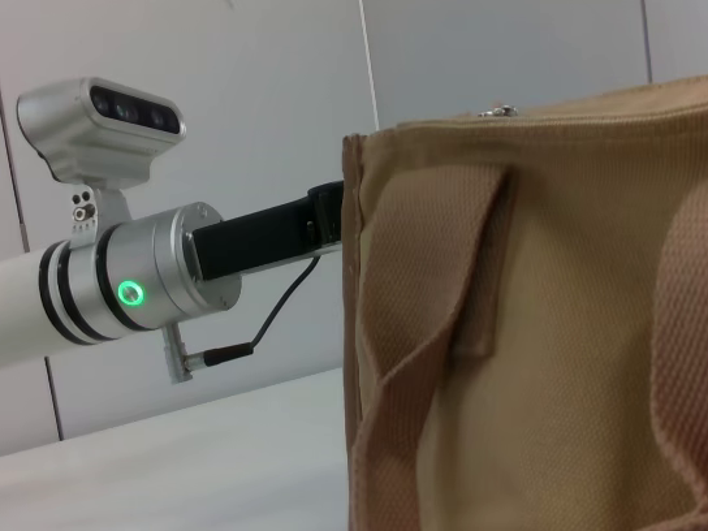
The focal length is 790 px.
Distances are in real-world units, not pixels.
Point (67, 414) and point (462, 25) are 0.572 m apart.
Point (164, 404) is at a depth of 0.877 m.
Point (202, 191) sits 0.878 m from the camera.
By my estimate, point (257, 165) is 0.902 m from the camera.
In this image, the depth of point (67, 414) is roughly 0.837 m.
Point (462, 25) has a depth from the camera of 0.801 m.
